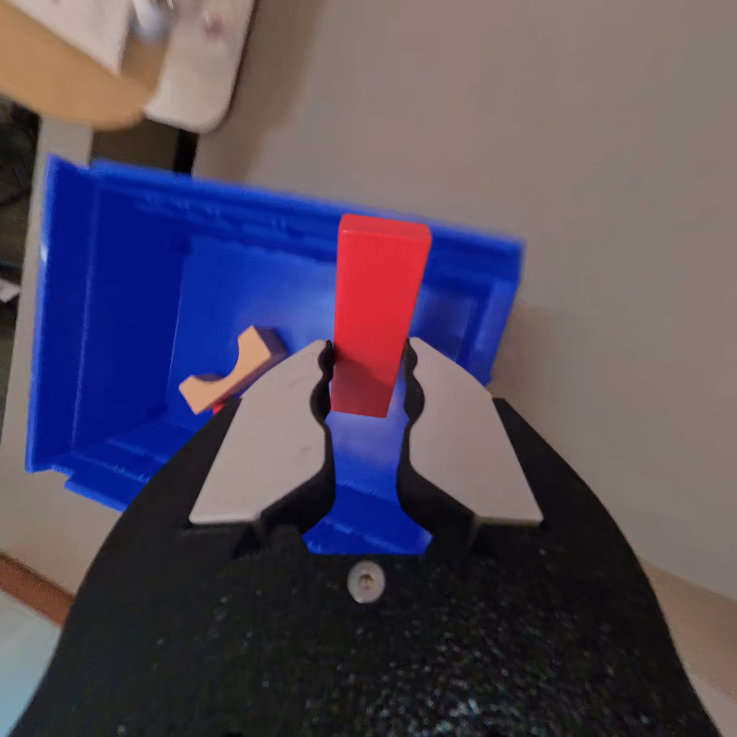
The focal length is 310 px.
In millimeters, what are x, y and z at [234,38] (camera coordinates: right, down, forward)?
(-109, -269, 254)

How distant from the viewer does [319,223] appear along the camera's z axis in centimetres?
17.7

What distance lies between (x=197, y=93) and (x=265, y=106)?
62mm

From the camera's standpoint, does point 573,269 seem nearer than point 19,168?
Yes

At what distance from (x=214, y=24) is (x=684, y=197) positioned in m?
0.382

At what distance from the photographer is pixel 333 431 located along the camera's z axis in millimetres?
278

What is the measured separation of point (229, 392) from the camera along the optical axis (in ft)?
0.904

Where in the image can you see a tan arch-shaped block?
[233, 373]

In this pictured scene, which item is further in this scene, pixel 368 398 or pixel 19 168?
pixel 19 168

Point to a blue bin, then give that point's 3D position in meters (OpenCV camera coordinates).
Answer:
[119, 303], at (-0.197, -0.052, 0.247)

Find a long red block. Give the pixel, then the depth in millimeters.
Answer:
(377, 311), 116 millimeters

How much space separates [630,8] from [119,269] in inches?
15.68

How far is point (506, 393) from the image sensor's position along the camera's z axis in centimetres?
24.8

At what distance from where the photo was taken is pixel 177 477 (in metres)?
0.069

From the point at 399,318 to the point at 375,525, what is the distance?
0.608ft

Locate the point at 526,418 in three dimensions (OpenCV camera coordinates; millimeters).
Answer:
(126, 40, 246)

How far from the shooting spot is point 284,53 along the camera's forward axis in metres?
0.253

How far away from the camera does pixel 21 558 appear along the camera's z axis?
384 millimetres

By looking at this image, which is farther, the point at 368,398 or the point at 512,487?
the point at 368,398

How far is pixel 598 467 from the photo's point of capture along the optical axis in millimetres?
239
